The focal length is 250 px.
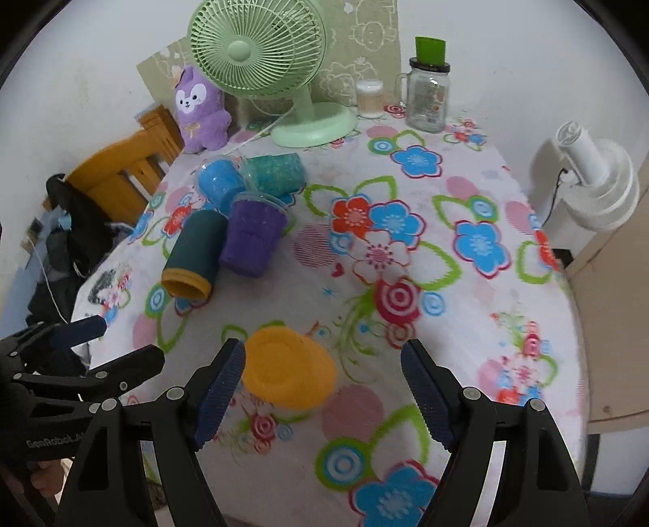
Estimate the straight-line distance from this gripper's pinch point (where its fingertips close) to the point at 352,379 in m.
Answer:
0.11

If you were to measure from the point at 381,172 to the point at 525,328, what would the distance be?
0.936 ft

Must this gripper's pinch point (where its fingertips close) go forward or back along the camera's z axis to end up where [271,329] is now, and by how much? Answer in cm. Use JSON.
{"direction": "forward", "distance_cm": 3.9}

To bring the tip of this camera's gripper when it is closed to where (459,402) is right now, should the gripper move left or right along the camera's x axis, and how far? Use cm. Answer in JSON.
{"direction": "right", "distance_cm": 4.6}

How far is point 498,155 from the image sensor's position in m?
0.33

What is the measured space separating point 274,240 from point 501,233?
286 mm

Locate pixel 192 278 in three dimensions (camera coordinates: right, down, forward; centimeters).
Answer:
(-14.2, 0.1, 24.7)

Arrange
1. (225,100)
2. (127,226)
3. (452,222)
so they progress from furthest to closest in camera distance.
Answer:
(127,226) → (225,100) → (452,222)

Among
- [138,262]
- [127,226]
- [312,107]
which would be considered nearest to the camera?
[138,262]

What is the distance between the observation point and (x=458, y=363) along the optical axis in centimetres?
20.4

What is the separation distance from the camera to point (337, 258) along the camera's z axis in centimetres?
28.1

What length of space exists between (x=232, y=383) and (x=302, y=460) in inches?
6.09

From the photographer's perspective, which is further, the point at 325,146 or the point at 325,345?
the point at 325,146

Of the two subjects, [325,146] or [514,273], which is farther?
[325,146]

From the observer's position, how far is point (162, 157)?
576 millimetres

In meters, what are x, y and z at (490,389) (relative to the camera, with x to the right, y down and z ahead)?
(0.163, 0.109, 0.185)

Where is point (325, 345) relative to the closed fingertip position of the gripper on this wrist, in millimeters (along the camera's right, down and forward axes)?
(2, 30, 109)

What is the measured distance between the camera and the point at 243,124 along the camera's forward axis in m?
0.51

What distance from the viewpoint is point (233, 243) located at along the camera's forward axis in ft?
0.82

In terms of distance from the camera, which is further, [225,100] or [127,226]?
[127,226]

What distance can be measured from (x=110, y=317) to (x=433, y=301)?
478mm

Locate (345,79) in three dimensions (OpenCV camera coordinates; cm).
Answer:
(4.9, -42.8, 41.4)

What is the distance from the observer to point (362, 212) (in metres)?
0.31

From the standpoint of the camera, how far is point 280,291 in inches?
10.79

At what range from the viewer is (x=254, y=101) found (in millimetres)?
464

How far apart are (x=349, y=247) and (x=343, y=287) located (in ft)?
0.17

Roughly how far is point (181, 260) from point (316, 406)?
0.21 m
